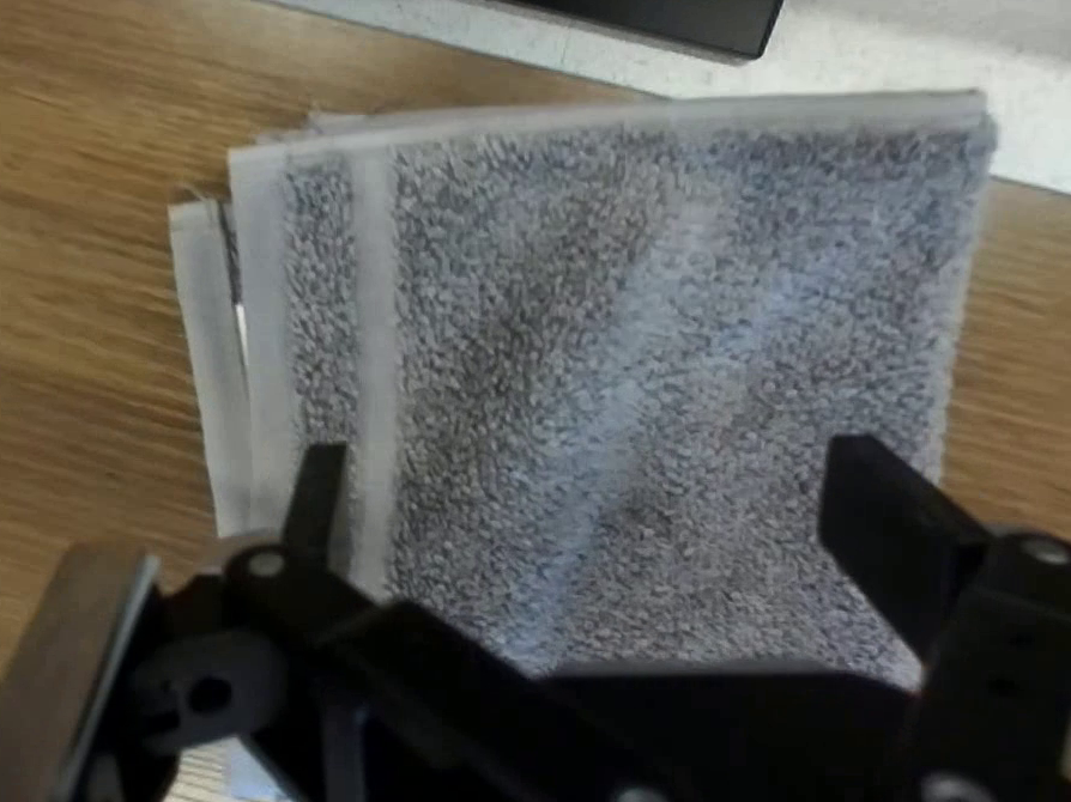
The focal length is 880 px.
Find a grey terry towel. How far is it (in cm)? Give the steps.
Pixel: (588, 299)
Opposite edges: (248, 402), (949, 386)
Size in the image = √((949 − 248)² + (402 − 386)²) = 701 px
Actual size ≈ 17.3 cm
Distance from the camera = focal length × actual size ÷ size in the image = 880 × 17.3 ÷ 701 = 21.7 cm
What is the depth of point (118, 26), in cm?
21.9
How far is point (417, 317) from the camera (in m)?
0.22
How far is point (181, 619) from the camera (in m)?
0.11
